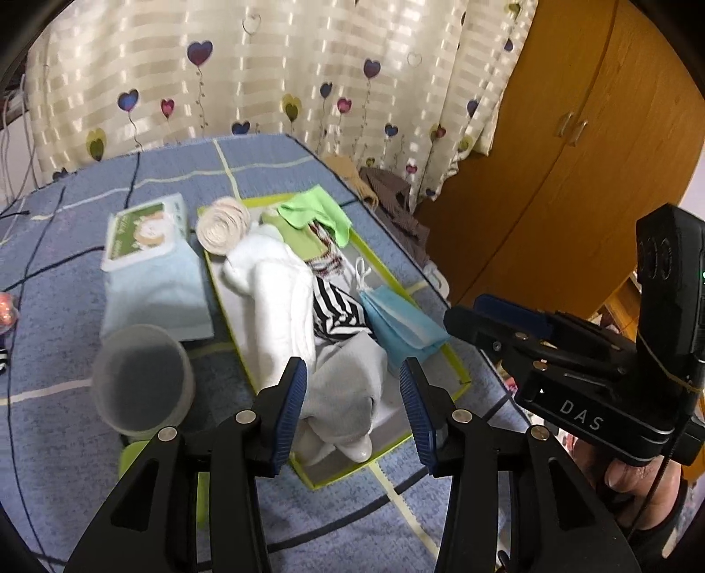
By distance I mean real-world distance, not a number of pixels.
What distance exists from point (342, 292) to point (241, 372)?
0.111 m

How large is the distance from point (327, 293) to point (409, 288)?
4.24 inches

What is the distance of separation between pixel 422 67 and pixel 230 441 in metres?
0.890

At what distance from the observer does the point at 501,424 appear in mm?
214

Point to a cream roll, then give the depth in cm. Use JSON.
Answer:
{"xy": [223, 225], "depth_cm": 21.2}

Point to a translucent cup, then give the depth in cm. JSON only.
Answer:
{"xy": [143, 379], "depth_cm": 11.6}

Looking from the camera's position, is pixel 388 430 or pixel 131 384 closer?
pixel 131 384

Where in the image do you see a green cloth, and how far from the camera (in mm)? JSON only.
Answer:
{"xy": [315, 212], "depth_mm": 281}

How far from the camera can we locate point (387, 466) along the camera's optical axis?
6.82 inches

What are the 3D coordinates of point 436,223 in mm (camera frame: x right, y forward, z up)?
(350, 1033, 291)

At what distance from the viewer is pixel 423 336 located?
20.5cm

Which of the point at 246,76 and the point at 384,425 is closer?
the point at 384,425

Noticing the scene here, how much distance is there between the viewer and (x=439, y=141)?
0.764m

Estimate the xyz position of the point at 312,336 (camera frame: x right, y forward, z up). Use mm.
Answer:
(-27, 196, -30)

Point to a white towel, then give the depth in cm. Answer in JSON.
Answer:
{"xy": [282, 300], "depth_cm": 18.4}

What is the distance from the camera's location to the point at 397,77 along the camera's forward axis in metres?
0.596

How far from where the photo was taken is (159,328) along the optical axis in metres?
0.134

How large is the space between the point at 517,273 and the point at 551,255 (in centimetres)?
15.2

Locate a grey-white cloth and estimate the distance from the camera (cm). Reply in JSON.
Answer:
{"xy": [348, 388], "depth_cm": 15.2}

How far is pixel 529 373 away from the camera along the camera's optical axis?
0.086 metres

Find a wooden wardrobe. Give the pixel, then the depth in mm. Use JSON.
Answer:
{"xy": [551, 154], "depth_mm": 578}

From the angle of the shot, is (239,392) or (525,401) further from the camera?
(239,392)

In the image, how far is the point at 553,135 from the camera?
54.2cm
